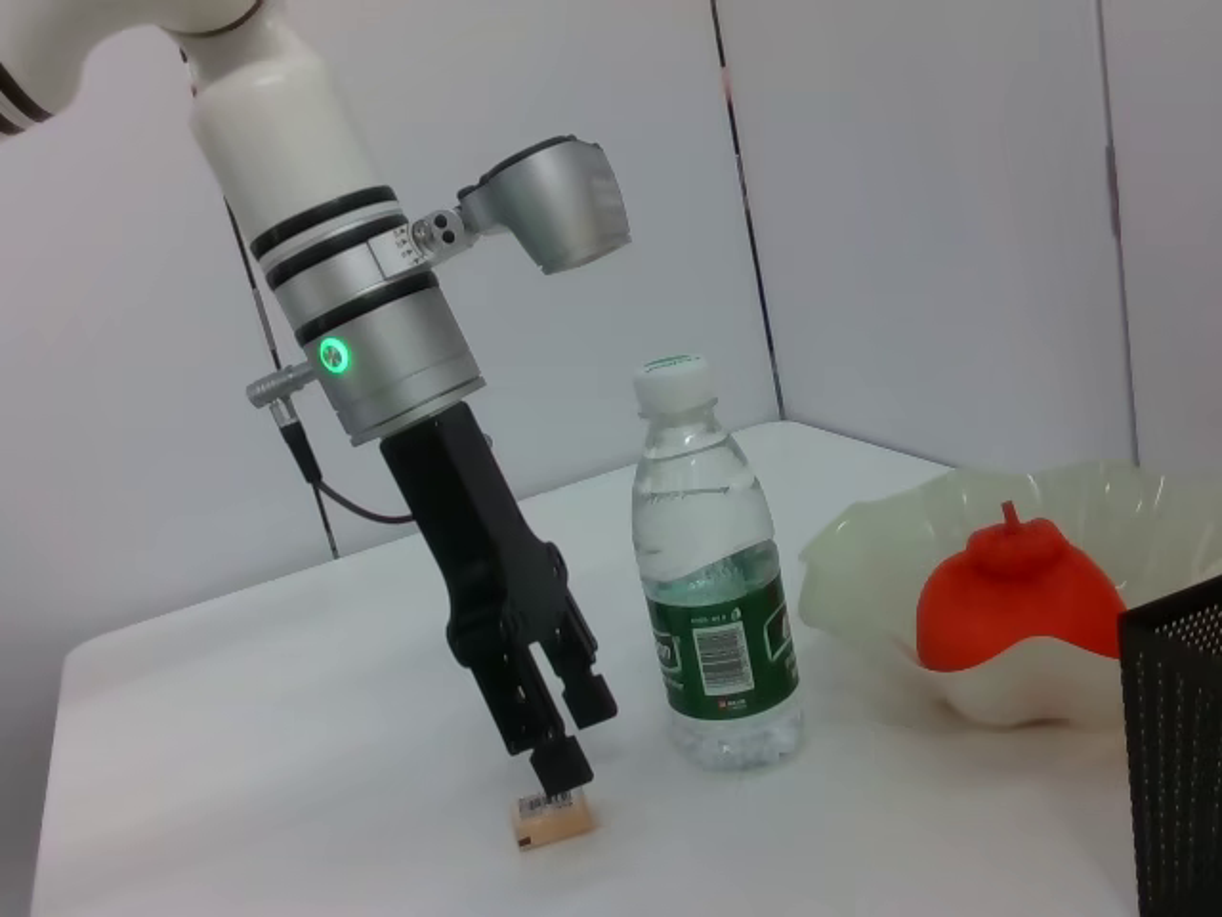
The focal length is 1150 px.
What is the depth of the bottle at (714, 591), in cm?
49.6
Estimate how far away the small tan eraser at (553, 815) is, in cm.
47.2
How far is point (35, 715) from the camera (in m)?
0.859
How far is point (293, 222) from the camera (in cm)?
41.0
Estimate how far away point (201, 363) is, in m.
0.852
